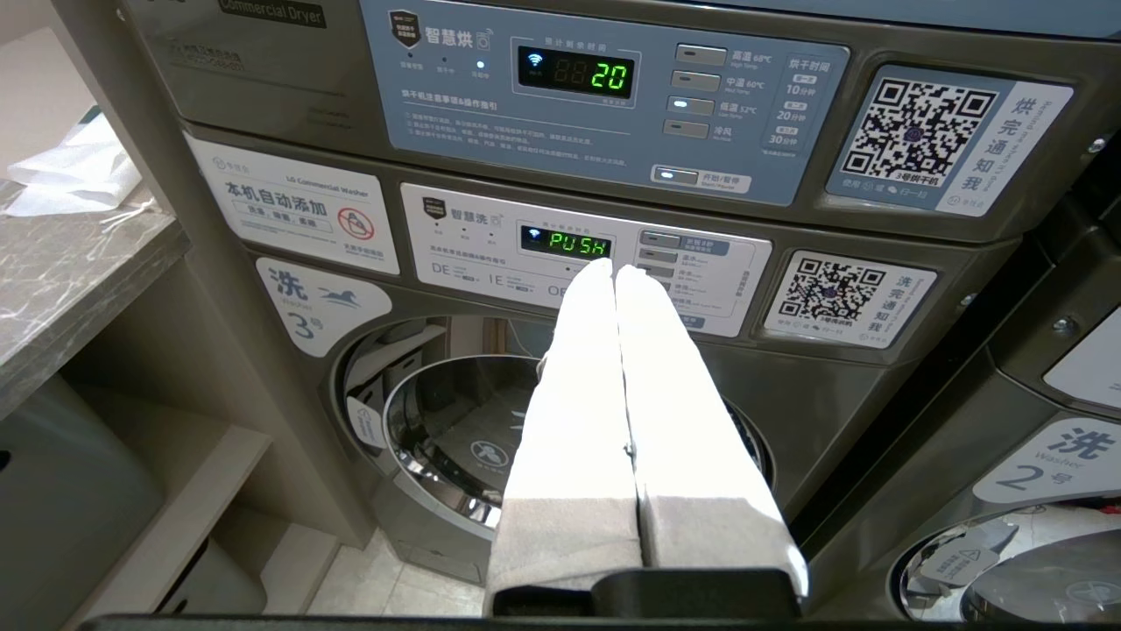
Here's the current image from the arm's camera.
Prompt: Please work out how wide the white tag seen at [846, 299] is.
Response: 102 mm

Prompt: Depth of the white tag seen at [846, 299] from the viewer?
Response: 436 mm

